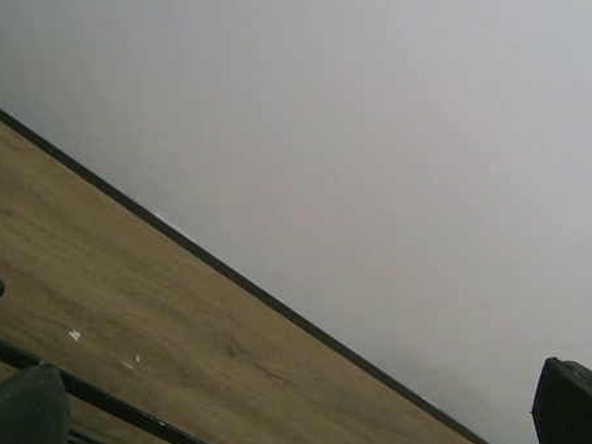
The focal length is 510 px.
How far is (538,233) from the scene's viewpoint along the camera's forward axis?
1.988 feet

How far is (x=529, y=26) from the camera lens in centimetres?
44.6

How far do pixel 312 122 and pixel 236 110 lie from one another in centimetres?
7.9

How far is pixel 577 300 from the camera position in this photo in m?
0.682

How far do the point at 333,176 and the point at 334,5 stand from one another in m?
0.185

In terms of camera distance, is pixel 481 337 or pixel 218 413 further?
pixel 481 337

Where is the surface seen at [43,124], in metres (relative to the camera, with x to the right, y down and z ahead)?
(-0.268, -0.103, 0.533)

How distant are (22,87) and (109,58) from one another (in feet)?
0.333

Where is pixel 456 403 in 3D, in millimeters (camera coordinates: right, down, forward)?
(270, 305, 856)

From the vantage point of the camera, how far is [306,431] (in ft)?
1.939

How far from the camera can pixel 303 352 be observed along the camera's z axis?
2.167ft

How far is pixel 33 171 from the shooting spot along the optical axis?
493mm

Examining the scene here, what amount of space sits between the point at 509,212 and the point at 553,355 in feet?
1.014

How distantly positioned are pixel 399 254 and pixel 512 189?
0.153 m

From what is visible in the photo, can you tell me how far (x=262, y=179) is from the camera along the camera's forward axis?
1.864 feet

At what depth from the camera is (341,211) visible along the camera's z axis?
1.948 ft

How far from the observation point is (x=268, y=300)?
680mm

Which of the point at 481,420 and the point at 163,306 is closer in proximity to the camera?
the point at 163,306

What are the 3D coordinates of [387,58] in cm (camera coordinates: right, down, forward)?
(8.6, -15.3, 47.1)

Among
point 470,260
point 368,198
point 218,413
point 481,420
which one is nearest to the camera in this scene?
point 218,413

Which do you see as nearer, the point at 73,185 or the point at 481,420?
the point at 73,185

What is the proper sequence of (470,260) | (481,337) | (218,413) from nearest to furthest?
1. (218,413)
2. (470,260)
3. (481,337)

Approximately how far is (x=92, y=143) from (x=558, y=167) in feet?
1.656
